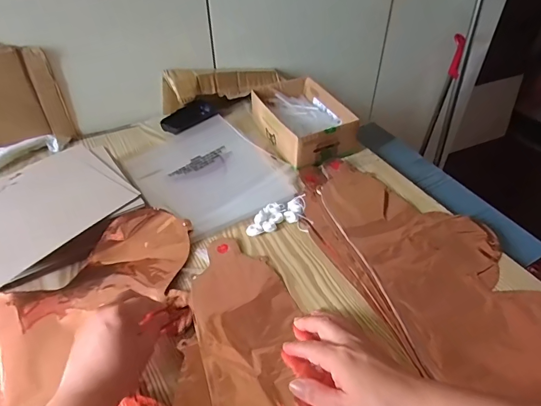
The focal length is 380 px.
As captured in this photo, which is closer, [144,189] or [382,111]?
[144,189]

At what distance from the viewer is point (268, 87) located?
743mm

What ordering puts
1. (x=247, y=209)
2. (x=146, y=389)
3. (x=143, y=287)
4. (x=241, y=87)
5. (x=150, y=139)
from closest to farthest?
(x=146, y=389) → (x=143, y=287) → (x=247, y=209) → (x=150, y=139) → (x=241, y=87)

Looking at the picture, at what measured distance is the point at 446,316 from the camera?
1.435ft

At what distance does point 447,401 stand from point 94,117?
721 mm

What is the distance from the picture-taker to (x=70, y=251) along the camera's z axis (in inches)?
19.21

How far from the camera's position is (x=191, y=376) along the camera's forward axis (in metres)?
0.39

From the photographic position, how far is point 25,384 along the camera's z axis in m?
0.40

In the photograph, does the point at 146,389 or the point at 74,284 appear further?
the point at 74,284

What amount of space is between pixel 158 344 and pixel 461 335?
1.112 feet

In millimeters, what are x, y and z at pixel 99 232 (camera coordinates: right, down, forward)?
(-225, 39, 513)

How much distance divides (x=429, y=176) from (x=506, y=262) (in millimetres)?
218

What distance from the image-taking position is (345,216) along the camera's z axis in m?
0.56

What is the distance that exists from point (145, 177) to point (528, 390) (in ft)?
1.93

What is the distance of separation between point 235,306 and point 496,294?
12.80 inches

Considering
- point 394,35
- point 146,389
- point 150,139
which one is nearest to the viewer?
point 146,389

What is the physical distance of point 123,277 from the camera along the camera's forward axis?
1.594 ft

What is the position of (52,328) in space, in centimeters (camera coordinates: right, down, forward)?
(-24.6, 14.2, 44.2)

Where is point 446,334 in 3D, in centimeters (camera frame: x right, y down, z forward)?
(20.0, 14.9, 42.3)

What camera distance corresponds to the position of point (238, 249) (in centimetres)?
52.2

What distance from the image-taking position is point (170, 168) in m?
0.65

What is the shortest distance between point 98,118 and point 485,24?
1.11m

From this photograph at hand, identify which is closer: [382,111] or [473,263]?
[473,263]
